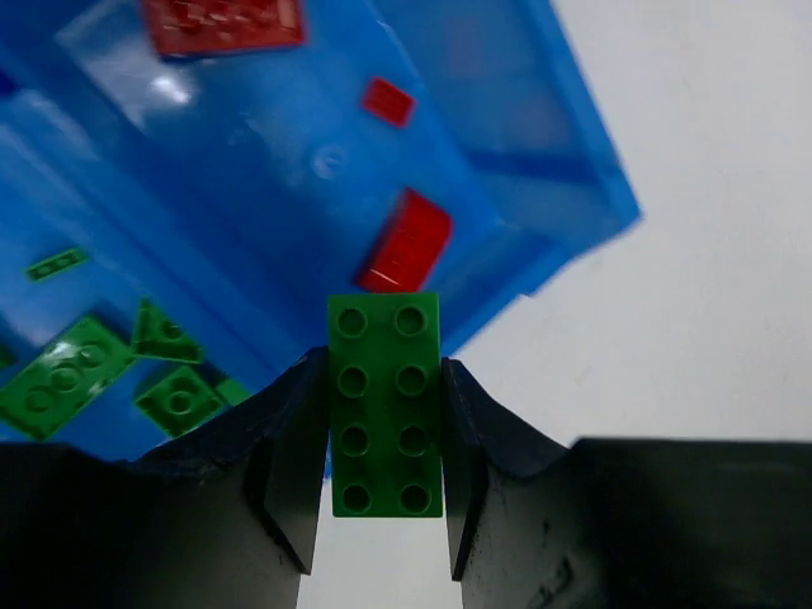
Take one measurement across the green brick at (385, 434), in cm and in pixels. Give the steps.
Actual size ≈ 6.2 cm
Edges: (383, 295), (387, 517)
Apparent size = √((387 − 383)² + (517 − 295)²) = 222 px
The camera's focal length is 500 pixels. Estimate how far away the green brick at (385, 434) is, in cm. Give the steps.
Distance from the camera = focal length × actual size ÷ apparent size = 500 × 6.2 ÷ 222 = 14.0 cm
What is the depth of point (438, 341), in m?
0.14
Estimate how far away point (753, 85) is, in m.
0.35
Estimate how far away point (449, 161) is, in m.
0.28
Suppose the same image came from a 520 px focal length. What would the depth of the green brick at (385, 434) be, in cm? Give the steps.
Distance from the camera = focal length × actual size ÷ apparent size = 520 × 6.2 ÷ 222 = 14.5 cm
